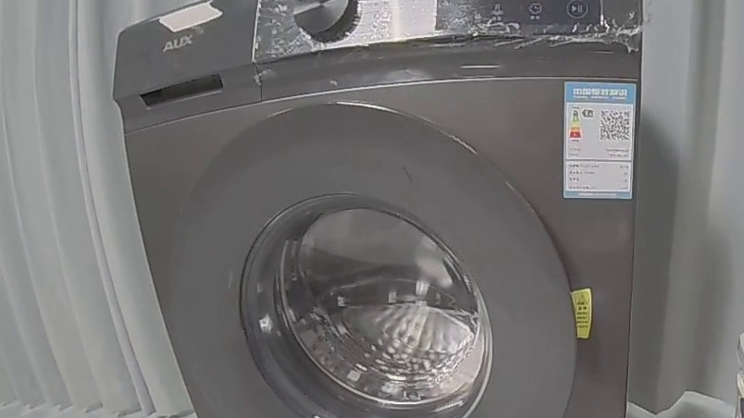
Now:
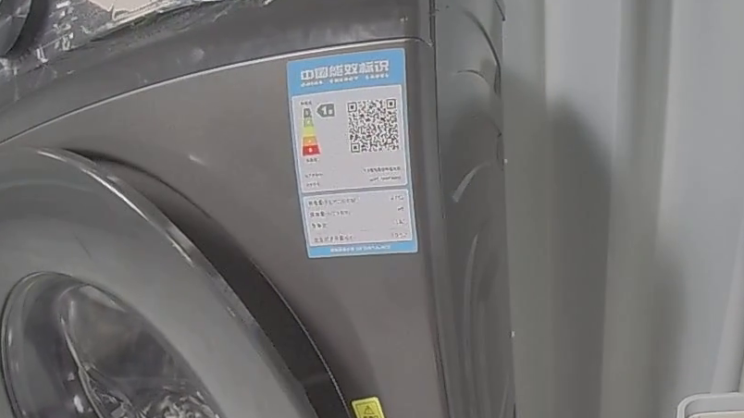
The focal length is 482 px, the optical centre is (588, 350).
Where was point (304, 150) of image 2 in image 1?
[571, 134]
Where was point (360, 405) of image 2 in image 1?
[577, 294]
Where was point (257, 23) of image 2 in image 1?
[543, 53]
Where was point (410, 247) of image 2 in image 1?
[627, 196]
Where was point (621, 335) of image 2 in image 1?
[681, 296]
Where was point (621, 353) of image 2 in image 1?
[680, 312]
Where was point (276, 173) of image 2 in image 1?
[549, 144]
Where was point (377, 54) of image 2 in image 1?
[621, 85]
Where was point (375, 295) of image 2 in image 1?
[601, 223]
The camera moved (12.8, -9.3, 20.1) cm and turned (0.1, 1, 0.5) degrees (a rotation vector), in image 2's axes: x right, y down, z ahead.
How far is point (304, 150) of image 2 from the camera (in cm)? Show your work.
In image 1: (571, 134)
Lens distortion: too large to triangulate
Depth by eye ≈ 22.7 cm
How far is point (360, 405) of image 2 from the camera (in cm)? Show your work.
In image 1: (577, 294)
Lens distortion: too large to triangulate
Depth by eye ≈ 29.7 cm
